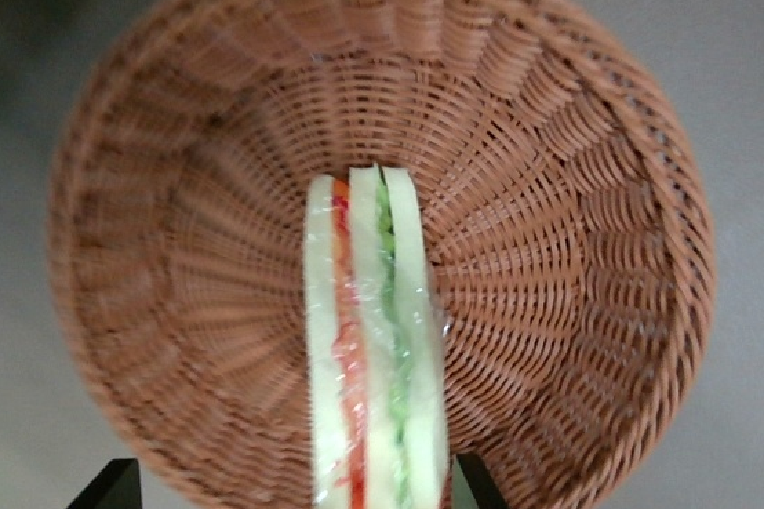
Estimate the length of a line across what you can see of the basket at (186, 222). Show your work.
Physical span ≈ 26.6 cm
Edge pixels: (54, 290), (702, 192)
Span in the image = sqrt((702 - 54)^2 + (290 - 192)^2) = 655 px
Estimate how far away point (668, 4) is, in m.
0.22
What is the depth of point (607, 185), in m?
0.22
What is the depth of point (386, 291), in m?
0.22
